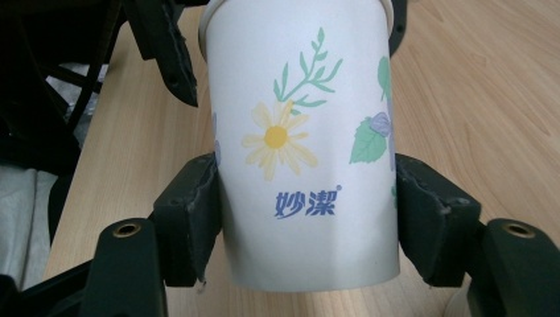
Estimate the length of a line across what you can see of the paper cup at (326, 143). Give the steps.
True size ~ 4.7 cm
Edge pixels: (216, 147), (392, 142)
Apparent size = sqrt((392 - 216)**2 + (147 - 142)**2) = 176 px
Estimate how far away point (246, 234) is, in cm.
7.4
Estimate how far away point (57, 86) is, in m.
1.162
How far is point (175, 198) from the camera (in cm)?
6.4
